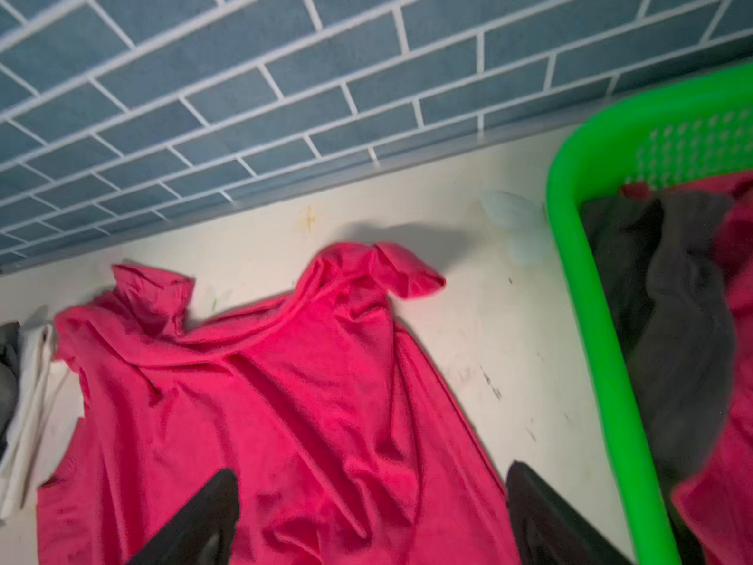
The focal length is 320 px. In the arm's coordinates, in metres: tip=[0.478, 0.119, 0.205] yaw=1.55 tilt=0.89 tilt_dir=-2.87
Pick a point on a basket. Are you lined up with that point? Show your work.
Basket: at (735, 119)
Spot straight below the gripper: (442, 445)
Error right in the image ~ 0.203 m
Error up in the image ~ 0.177 m
Image right, in the arm's axes = (cos(yaw), sin(yaw)) = (cos(1.55), sin(1.55)) = (0.021, 1.000)
Image up, in the arm's axes = (-sin(yaw), cos(yaw)) = (-1.000, 0.021)
Move = error right * image right + error up * image up = 0.203 * (0.021, 1.000) + 0.177 * (-1.000, 0.021) = (-0.173, 0.207) m
Goal = tip + move = (0.478, 0.119) + (-0.173, 0.207) = (0.305, 0.326) m
Distance to move = sqrt((-0.173)**2 + 0.207**2) = 0.270 m
Lined up (within 0.02 m)? 0.270 >= 0.02, so no
